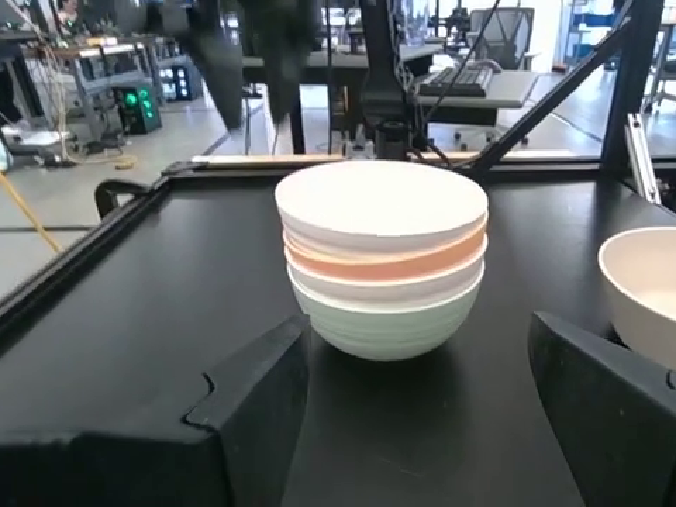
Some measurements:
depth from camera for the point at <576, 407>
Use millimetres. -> The depth is 80 mm.
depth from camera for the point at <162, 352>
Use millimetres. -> The depth is 388 mm.
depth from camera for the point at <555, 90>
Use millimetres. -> The depth is 687 mm.
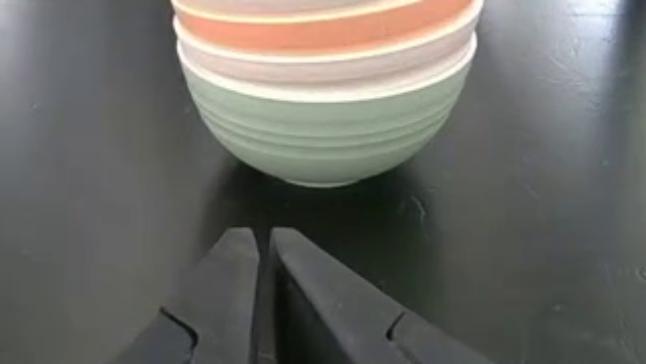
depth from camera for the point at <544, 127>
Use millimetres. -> The depth is 411 mm.
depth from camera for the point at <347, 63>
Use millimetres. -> The depth is 261 mm.
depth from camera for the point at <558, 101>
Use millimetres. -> The depth is 436 mm.
